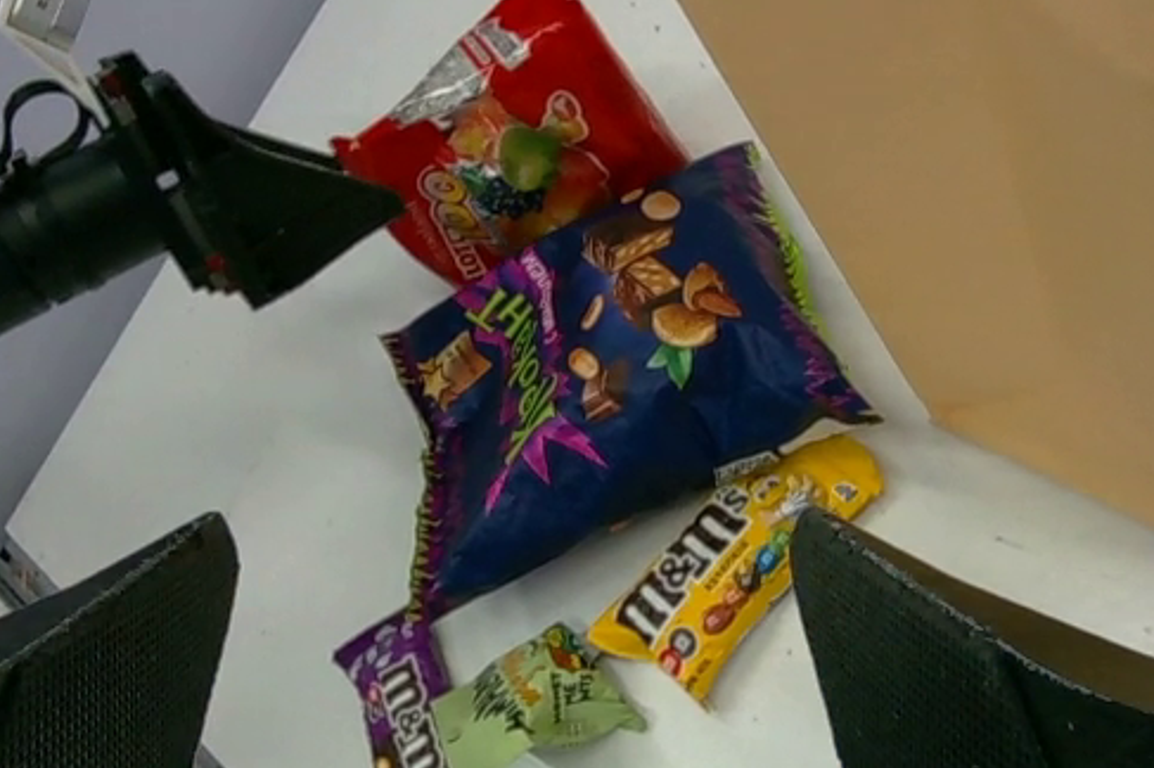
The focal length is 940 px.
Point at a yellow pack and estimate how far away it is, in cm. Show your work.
Pixel: (707, 591)
Edges: (653, 657), (840, 436)
Apparent size = √((840 - 653)² + (657 - 436)²) = 289 px
True size ≈ 12.1 cm
Depth = focal length · true size / apparent size = 940 · 12.1 / 289 = 39.4 cm
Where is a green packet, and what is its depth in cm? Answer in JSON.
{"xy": [543, 698], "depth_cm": 38.4}
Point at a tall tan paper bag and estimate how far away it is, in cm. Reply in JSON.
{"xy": [982, 22], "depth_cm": 16.9}
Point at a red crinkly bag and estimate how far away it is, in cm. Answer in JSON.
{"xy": [529, 129], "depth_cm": 45.4}
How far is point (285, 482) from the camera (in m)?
0.60
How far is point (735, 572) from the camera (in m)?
0.38
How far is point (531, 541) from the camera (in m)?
0.40
